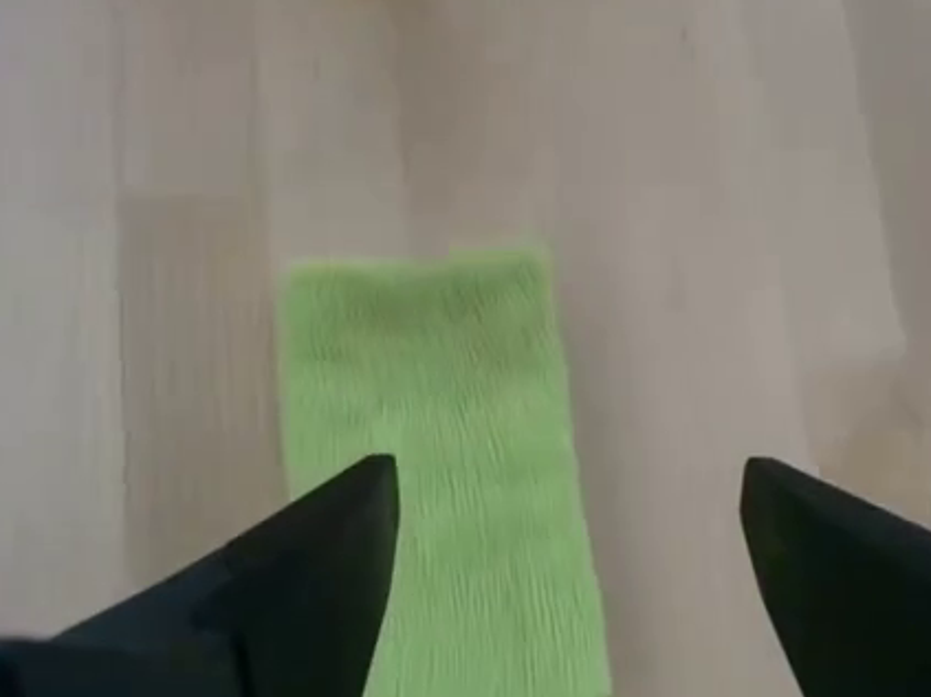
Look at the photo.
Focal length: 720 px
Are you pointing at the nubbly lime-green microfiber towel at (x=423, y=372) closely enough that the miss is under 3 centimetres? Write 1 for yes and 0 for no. 0
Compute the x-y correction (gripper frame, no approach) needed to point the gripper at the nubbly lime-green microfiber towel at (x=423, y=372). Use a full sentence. In the gripper's frame, pointing the fingers straight at the nubbly lime-green microfiber towel at (x=423, y=372) calls for a shift of 4.3 centimetres left and 3.2 centimetres down.
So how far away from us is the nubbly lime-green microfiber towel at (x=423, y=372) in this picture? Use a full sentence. The z-distance from the camera to the nubbly lime-green microfiber towel at (x=423, y=372) is 24.5 centimetres.
